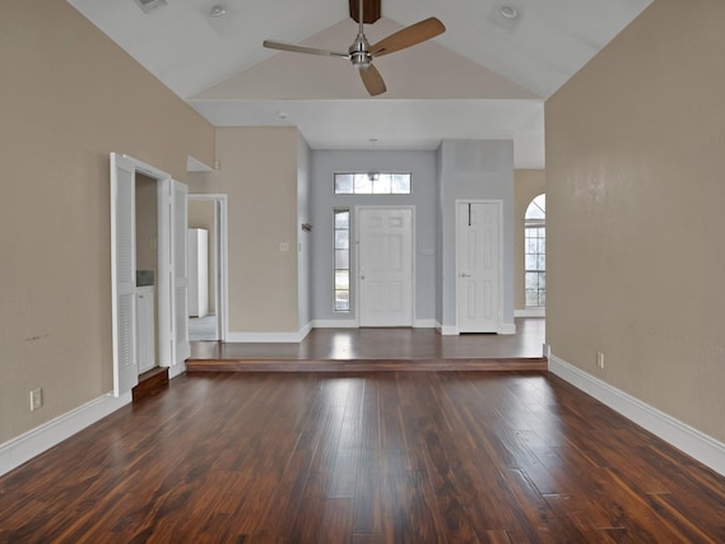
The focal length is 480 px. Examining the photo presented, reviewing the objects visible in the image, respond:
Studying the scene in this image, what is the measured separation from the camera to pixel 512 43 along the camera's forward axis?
426cm

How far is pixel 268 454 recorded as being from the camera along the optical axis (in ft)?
9.28

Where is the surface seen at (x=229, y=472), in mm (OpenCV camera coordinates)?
(-712, 1078, 2591)

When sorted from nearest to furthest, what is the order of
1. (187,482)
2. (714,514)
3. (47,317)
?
(714,514) < (187,482) < (47,317)

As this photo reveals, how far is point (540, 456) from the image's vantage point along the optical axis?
273cm

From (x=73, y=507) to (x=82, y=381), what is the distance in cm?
132

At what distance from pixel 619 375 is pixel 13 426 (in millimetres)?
3964

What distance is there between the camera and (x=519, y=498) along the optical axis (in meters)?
2.24

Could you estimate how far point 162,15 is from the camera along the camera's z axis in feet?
12.2

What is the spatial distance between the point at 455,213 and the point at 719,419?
4565 mm

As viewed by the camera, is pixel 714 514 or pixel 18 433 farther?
pixel 18 433

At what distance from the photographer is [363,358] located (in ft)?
16.5

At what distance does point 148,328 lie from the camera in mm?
4584

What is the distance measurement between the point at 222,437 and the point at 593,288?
3.12 metres

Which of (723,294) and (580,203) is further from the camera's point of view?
(580,203)

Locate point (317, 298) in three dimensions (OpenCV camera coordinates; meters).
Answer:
(-0.69, 0.42, 7.53)

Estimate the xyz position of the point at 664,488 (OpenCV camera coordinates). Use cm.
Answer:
(150, 107, 233)

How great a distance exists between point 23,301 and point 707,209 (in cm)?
393

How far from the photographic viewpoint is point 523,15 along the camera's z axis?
3.83m

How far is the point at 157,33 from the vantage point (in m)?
3.89

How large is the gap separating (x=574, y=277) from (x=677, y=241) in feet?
4.78

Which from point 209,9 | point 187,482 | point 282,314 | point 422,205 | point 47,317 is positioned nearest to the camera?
point 187,482

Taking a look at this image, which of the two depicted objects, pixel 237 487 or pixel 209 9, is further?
pixel 209 9
